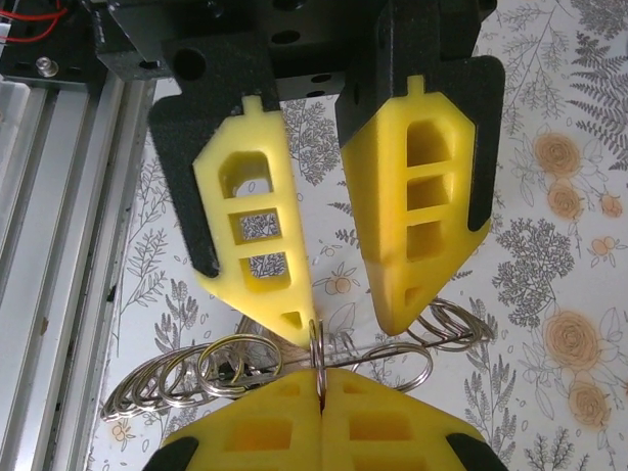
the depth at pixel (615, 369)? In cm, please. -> About 27 cm
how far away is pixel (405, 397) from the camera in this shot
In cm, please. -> About 7 cm
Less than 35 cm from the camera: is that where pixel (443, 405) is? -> Yes
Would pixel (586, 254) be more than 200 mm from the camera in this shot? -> Yes
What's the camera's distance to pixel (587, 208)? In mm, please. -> About 308 mm
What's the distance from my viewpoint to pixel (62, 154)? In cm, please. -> About 28 cm
